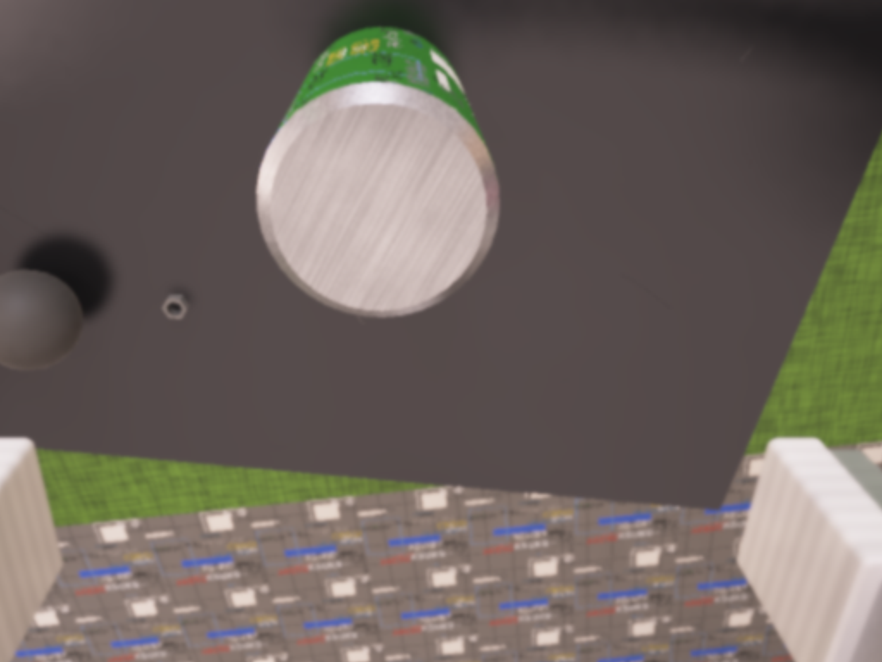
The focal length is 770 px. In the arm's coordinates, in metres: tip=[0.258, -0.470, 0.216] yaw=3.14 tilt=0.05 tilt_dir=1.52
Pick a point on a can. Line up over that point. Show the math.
Can: pixel (379, 178)
Going straight down, the gripper lands at: (399, 209)
Gap right in the picture ≈ -0.006 m
Gap up in the picture ≈ 0.008 m
Picture right, in the arm's axes = (cos(yaw), sin(yaw)) = (cos(3.14), sin(3.14)) = (-1.000, 0.002)
Picture up, in the arm's axes = (-sin(yaw), cos(yaw)) = (-0.002, -1.000)
Move = gap right × picture right + gap up × picture up = -0.006 × (-1.000, 0.002) + 0.008 × (-0.002, -1.000) = (0.006, -0.008) m
New position = tip + move = (0.258, -0.470) + (0.006, -0.008) = (0.264, -0.478) m
Distance to move = √(0.006² + (-0.008)²) = 0.010 m
Already lined up (within 0.02 m)? 0.010 < 0.02, so yes
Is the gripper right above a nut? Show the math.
Nut: pixel (174, 312)
Going straight down, the gripper lands at: (399, 209)
Gap right in the picture ≈ -0.101 m
Gap up in the picture ≈ -0.092 m
Picture right, in the arm's axes = (cos(yaw), sin(yaw)) = (cos(3.14), sin(3.14)) = (-1.000, 0.002)
Picture up, in the arm's axes = (-sin(yaw), cos(yaw)) = (-0.002, -1.000)
Move = gap right × picture right + gap up × picture up = -0.101 × (-1.000, 0.002) + (-0.092) × (-0.002, -1.000) = (0.101, 0.092) m
New position = tip + move = (0.258, -0.470) + (0.101, 0.092) = (0.359, -0.378) m
Distance to move = √(0.101² + 0.092²) = 0.137 m
Lined up (within 0.02 m)? 0.137 ≥ 0.02, so no
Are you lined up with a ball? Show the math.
Ball: pixel (26, 319)
Going straight down, the gripper lands at: (399, 209)
Gap right in the picture ≈ -0.150 m
Gap up in the picture ≈ -0.077 m
Picture right, in the arm's axes = (cos(yaw), sin(yaw)) = (cos(3.14), sin(3.14)) = (-1.000, 0.002)
Picture up, in the arm's axes = (-sin(yaw), cos(yaw)) = (-0.002, -1.000)
Move = gap right × picture right + gap up × picture up = -0.150 × (-1.000, 0.002) + (-0.077) × (-0.002, -1.000) = (0.150, 0.077) m
New position = tip + move = (0.258, -0.470) + (0.150, 0.077) = (0.408, -0.393) m
Distance to move = √(0.150² + 0.077²) = 0.169 m
Lined up (within 0.02 m)? 0.169 ≥ 0.02, so no
